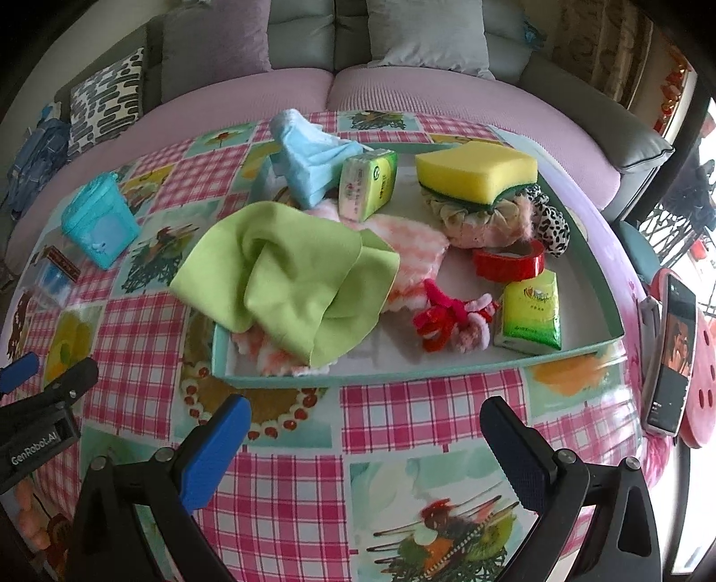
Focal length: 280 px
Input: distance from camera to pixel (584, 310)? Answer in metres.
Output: approximately 0.183 m
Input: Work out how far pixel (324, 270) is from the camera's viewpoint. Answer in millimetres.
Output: approximately 157 mm
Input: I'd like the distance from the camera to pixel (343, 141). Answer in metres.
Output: approximately 0.217 m
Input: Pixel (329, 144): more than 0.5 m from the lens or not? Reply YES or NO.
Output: NO
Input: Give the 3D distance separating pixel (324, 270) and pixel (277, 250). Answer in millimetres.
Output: approximately 30 mm
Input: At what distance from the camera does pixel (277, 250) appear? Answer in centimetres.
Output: approximately 15.0 cm
